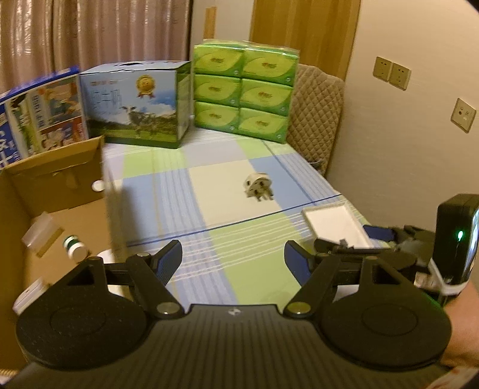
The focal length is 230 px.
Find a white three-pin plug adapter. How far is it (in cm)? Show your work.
Location: (258, 188)
Opposite edges: (244, 188), (271, 185)
Size in pixels = sqrt((271 - 244)^2 + (188 - 185)^2) = 27 px
Actual size: about 5.3 cm
Distance from the camera = focal length * actual size / size in pixels = 230 * 5.3 / 27 = 45.1 cm
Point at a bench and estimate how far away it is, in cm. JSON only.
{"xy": [210, 209], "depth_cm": 39.8}
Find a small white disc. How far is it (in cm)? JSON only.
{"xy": [97, 186], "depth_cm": 36.2}
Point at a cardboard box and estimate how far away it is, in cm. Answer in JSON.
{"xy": [57, 167], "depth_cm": 29.0}
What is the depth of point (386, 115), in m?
0.709
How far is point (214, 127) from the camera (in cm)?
61.8
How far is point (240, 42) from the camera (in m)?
0.494
